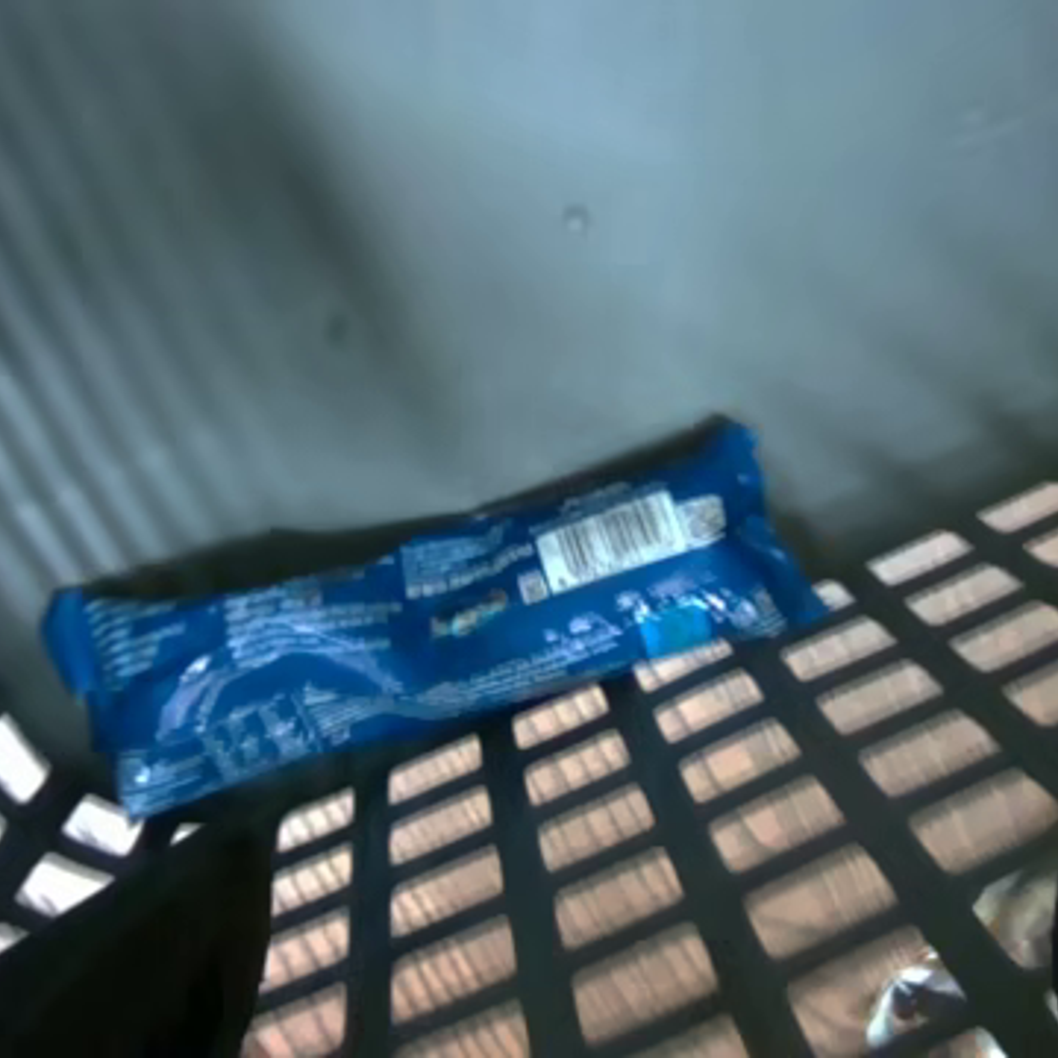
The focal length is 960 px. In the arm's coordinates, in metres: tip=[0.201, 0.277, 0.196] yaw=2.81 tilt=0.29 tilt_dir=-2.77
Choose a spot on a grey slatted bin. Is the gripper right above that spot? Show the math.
Grey slatted bin: pixel (642, 871)
Spot straight below the gripper: (503, 483)
Error right in the image ≈ 0.019 m
Error up in the image ≈ -0.064 m
Image right, in the arm's axes = (cos(yaw), sin(yaw)) = (cos(2.81), sin(2.81)) = (-0.946, 0.326)
Image up, in the arm's axes = (-sin(yaw), cos(yaw)) = (-0.326, -0.946)
Move = error right × image right + error up × image up = 0.019 × (-0.946, 0.326) + (-0.064) × (-0.326, -0.946) = (0.003, 0.067) m
Goal = tip + move = (0.201, 0.277) + (0.003, 0.067) = (0.204, 0.344) m
Length of the move = √(0.003² + 0.067²) = 0.067 m
Lined up (within 0.02 m)? 0.067 ≥ 0.02, so no
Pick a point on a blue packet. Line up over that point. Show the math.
Blue packet: pixel (518, 603)
Spot straight below the gripper: (503, 483)
Error right in the image ≈ 0.000 m
Error up in the image ≈ -0.025 m
Image right, in the arm's axes = (cos(yaw), sin(yaw)) = (cos(2.81), sin(2.81)) = (-0.946, 0.326)
Image up, in the arm's axes = (-sin(yaw), cos(yaw)) = (-0.326, -0.946)
Move = error right × image right + error up × image up = 0.000 × (-0.946, 0.326) + (-0.025) × (-0.326, -0.946) = (0.008, 0.024) m
Goal = tip + move = (0.201, 0.277) + (0.008, 0.024) = (0.209, 0.301) m
Length of the move = √(0.008² + 0.024²) = 0.025 m
Already lined up (within 0.02 m)? 0.025 ≥ 0.02, so no
